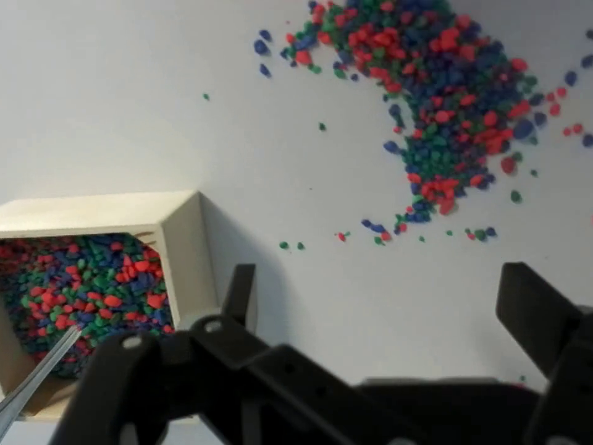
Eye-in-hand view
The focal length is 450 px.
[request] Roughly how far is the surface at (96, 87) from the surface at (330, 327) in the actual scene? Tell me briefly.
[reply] Approximately 217 mm.
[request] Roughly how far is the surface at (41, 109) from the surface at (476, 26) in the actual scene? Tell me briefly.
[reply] Approximately 260 mm.
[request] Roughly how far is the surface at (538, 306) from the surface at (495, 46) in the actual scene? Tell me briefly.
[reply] Approximately 163 mm.
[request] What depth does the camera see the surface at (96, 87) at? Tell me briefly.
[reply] 275 mm, roughly.
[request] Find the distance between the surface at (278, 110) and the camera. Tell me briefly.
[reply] The camera is 268 mm from the surface at (278, 110).
